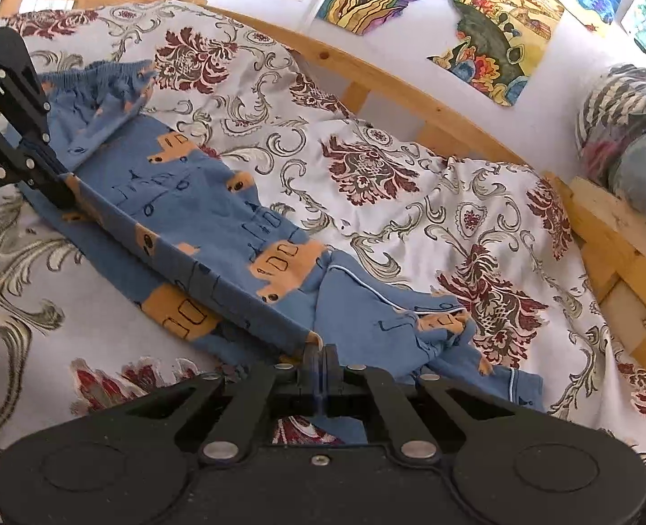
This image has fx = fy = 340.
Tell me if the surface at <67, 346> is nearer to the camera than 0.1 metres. No
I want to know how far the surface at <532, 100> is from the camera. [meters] 0.656
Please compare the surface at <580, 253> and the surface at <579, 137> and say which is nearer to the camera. surface at <580, 253>
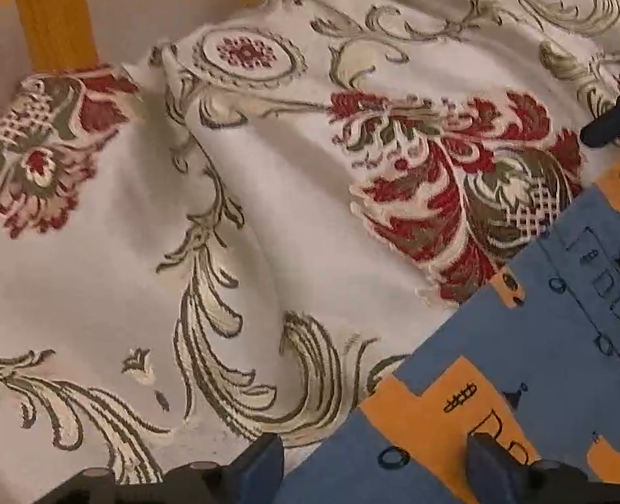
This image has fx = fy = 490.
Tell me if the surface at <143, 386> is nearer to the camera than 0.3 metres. Yes
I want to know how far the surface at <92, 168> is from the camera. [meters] 0.227
